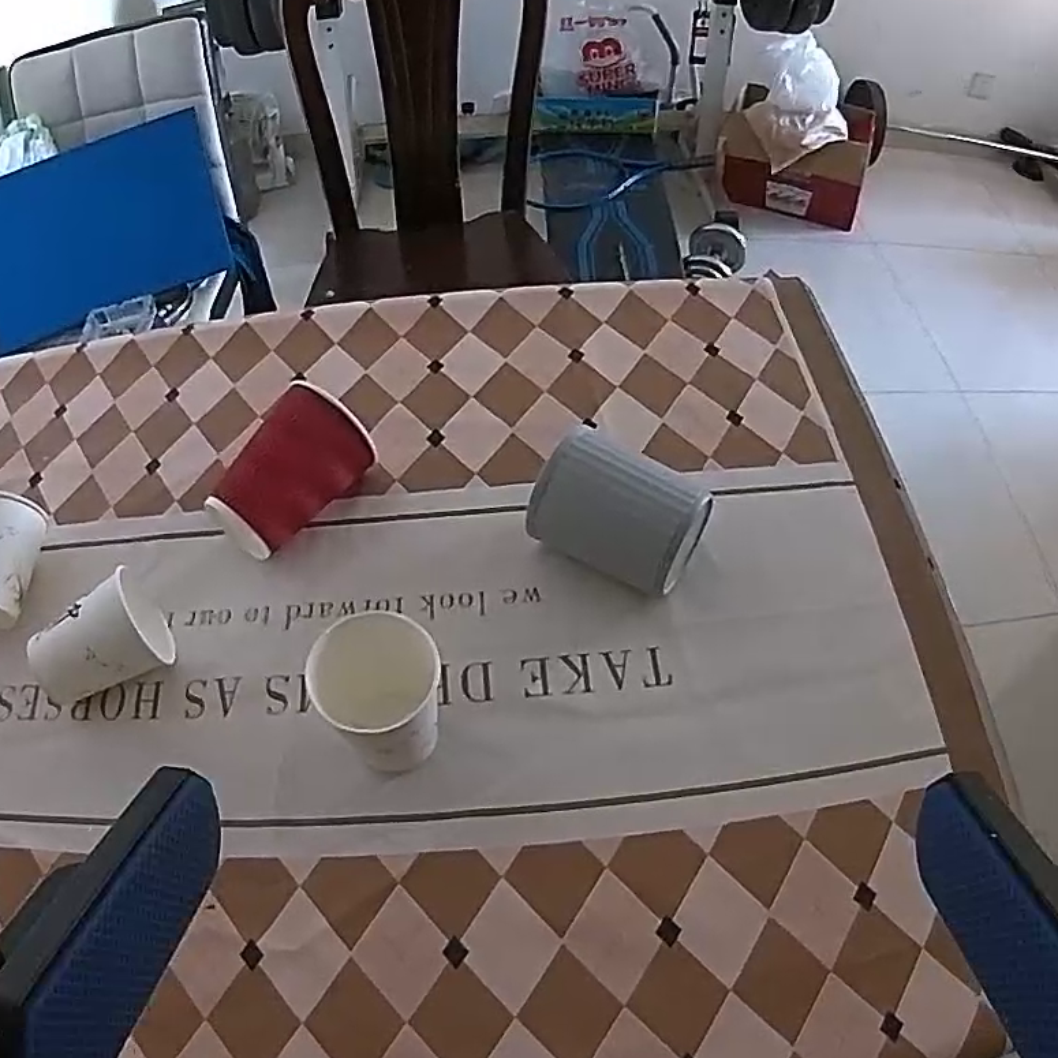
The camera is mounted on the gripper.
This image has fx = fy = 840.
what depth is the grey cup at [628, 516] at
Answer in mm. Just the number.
521
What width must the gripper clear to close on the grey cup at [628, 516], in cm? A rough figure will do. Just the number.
11
